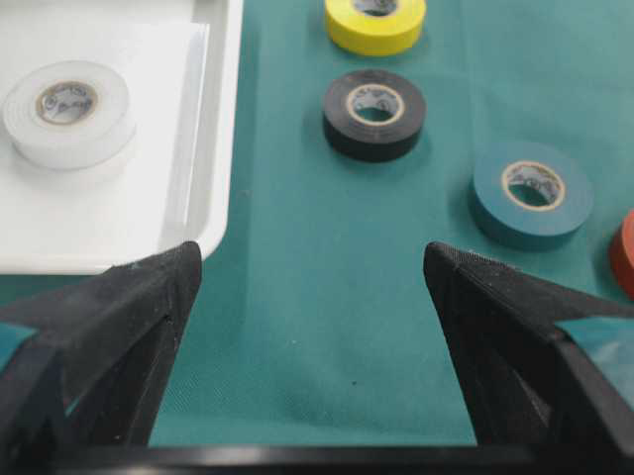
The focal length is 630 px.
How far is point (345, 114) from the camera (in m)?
0.40
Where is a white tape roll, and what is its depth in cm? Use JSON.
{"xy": [69, 119], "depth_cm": 39.1}
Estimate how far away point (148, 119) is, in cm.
41.3
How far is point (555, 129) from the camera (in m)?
0.42
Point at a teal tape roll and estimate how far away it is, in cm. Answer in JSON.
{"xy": [533, 198], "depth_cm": 38.4}
